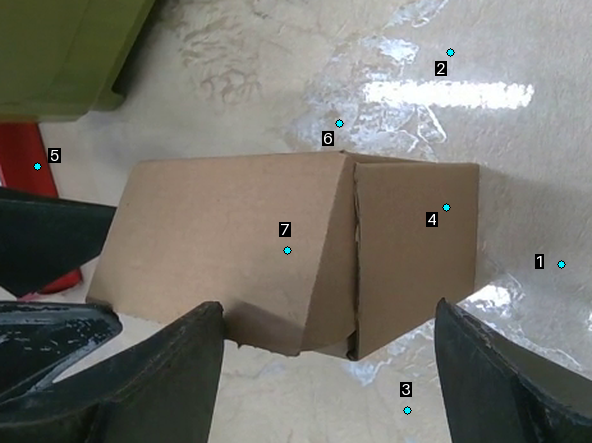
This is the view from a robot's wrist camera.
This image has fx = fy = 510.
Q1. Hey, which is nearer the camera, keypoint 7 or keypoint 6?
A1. keypoint 7

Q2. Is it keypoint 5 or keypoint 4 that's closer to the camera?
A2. keypoint 4

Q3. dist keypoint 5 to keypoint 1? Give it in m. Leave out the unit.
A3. 0.437

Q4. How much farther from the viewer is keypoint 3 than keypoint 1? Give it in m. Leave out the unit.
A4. 0.055

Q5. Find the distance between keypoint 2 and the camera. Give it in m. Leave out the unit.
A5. 0.225

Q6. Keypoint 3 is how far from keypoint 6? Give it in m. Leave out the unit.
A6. 0.156

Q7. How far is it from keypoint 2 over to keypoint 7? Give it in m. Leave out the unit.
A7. 0.137

